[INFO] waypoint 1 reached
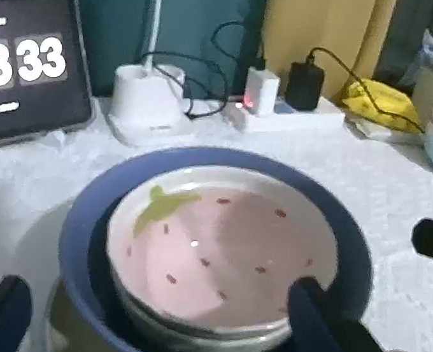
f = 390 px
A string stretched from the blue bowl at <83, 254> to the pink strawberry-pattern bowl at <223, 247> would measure ten centimetres.
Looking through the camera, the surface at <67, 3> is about forty-two centimetres away.
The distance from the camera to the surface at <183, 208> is twenty-five centimetres.
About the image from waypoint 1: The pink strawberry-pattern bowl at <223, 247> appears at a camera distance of twenty-five centimetres.
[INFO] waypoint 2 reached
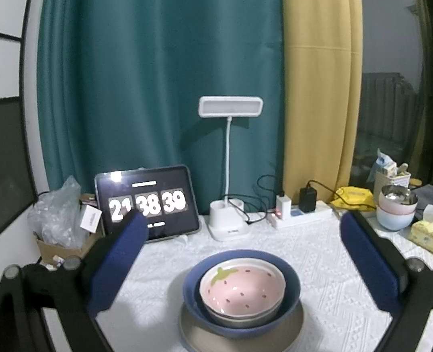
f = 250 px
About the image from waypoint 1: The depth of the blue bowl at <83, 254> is nineteen centimetres.
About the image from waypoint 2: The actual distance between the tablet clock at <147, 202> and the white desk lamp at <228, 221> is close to twenty-one centimetres.
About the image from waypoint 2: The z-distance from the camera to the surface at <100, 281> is eight centimetres.
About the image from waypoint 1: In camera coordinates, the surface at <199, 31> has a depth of fifty-three centimetres.
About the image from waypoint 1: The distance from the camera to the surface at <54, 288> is twenty-three centimetres.
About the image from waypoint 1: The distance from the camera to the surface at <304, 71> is fifty-four centimetres.
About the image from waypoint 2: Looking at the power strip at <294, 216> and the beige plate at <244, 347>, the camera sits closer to the beige plate.
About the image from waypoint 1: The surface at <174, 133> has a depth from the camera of forty-nine centimetres.
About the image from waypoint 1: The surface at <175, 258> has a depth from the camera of twenty-four centimetres.
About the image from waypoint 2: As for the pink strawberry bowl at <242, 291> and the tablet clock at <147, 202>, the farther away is the tablet clock.
